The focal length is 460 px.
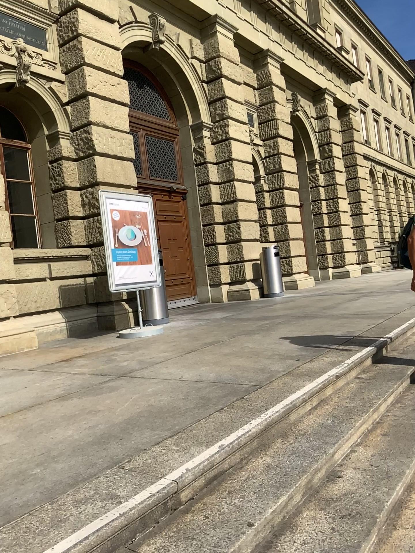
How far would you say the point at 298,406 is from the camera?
2953mm

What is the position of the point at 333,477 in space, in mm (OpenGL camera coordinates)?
(633, -1037, -2314)

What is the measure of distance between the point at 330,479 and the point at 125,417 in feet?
3.91

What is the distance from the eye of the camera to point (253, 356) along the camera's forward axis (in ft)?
13.1

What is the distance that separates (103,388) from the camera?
3451 millimetres

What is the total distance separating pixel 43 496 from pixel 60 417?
44.5 inches

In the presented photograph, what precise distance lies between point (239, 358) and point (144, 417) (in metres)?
1.41

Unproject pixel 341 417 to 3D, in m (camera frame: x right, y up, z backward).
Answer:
(0.81, -0.88, -2.79)

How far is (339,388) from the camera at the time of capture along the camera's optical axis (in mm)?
3324

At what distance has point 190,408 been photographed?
2768 millimetres

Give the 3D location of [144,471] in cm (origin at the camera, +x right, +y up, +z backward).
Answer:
(-26, -86, -197)

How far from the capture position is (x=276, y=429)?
2.66 meters

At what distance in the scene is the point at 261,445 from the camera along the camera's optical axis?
247 cm

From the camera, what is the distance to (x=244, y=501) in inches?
74.9

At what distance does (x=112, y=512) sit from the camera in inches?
64.1
